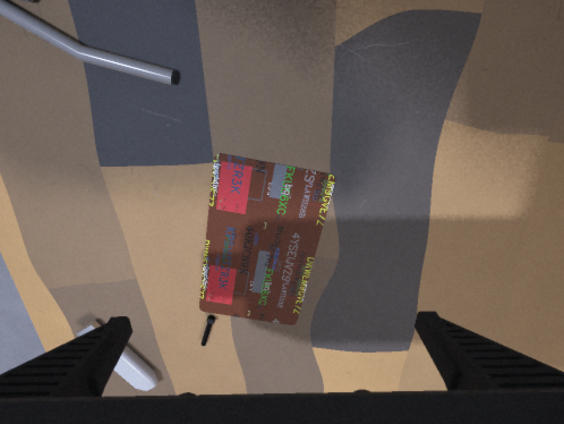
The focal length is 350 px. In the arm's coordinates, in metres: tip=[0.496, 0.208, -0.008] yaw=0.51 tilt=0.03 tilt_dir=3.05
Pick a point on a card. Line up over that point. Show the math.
Card: at (262, 237)
Where the gripper would land: (275, 249)
Gap right in the image ~ -0.006 m
Gap up in the image ~ 0.007 m
Image right, in the arm's axes = (cos(yaw), sin(yaw)) = (cos(0.51), sin(0.51)) = (0.873, 0.488)
Image up, in the arm's axes = (-sin(yaw), cos(yaw)) = (-0.488, 0.873)
Move = gap right * image right + gap up * image up = -0.006 * (0.873, 0.488) + 0.007 * (-0.488, 0.873) = (-0.009, 0.003) m
Goal = tip + move = (0.496, 0.208) + (-0.009, 0.003) = (0.487, 0.211) m
Distance to move = sqrt((-0.009)**2 + 0.003**2) = 0.009 m
Lined up before moving (within 0.02 m)? 0.009 < 0.02, so yes
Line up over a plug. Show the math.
Plug: at (129, 365)
Where the gripper would land: (275, 249)
Gap right in the image ~ -0.083 m
Gap up in the image ~ -0.070 m
Image right, in the arm's axes = (cos(yaw), sin(yaw)) = (cos(0.51), sin(0.51)) = (0.873, 0.488)
Image up, in the arm's axes = (-sin(yaw), cos(yaw)) = (-0.488, 0.873)
Move = gap right * image right + gap up * image up = -0.083 * (0.873, 0.488) + (-0.070) * (-0.488, 0.873) = (-0.038, -0.102) m
Goal = tip + move = (0.496, 0.208) + (-0.038, -0.102) = (0.458, 0.106) m
Distance to move = sqrt((-0.038)**2 + (-0.102)**2) = 0.109 m
Lined up before moving (within 0.02 m)? 0.109 >= 0.02, so no
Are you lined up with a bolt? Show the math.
Bolt: at (207, 329)
Where the gripper would land: (275, 249)
Gap right in the image ~ -0.037 m
Gap up in the image ~ -0.048 m
Image right, in the arm's axes = (cos(yaw), sin(yaw)) = (cos(0.51), sin(0.51)) = (0.873, 0.488)
Image up, in the arm's axes = (-sin(yaw), cos(yaw)) = (-0.488, 0.873)
Move = gap right * image right + gap up * image up = -0.037 * (0.873, 0.488) + (-0.048) * (-0.488, 0.873) = (-0.009, -0.060) m
Goal = tip + move = (0.496, 0.208) + (-0.009, -0.060) = (0.487, 0.148) m
Distance to move = sqrt((-0.009)**2 + (-0.060)**2) = 0.061 m
Lined up (within 0.02 m)? 0.061 >= 0.02, so no
